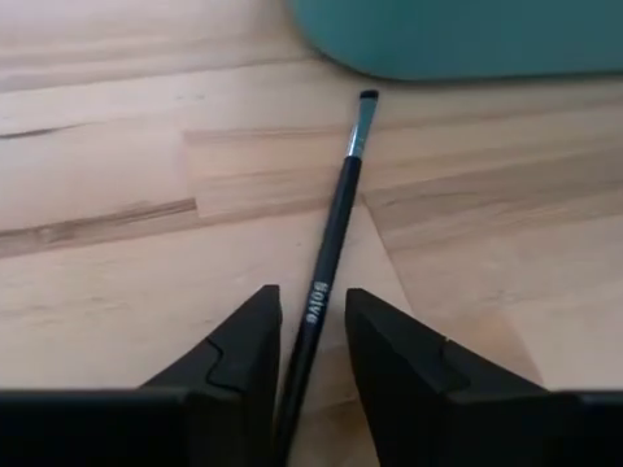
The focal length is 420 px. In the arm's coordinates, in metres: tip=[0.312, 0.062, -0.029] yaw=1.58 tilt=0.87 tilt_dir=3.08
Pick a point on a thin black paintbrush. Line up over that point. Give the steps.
Thin black paintbrush: at (331, 234)
Going straight down, the gripper lands at: (314, 310)
Offset right in the picture: about 0.004 m
Offset up in the picture: about 0.020 m
Picture right, in the arm's axes = (cos(yaw), sin(yaw)) = (cos(1.58), sin(1.58)) = (-0.009, 1.000)
Picture up, in the arm's axes = (-sin(yaw), cos(yaw)) = (-1.000, -0.009)
Move = offset right * picture right + offset up * picture up = 0.004 * (-0.009, 1.000) + 0.020 * (-1.000, -0.009) = (-0.020, 0.004) m
Target = tip + move = (0.312, 0.062) + (-0.020, 0.004) = (0.292, 0.066) m
Length of the move = sqrt((-0.020)^2 + 0.004^2) = 0.02040 m
Lined up before the move (within 0.02 m)? 0.02040 >= 0.02, so no
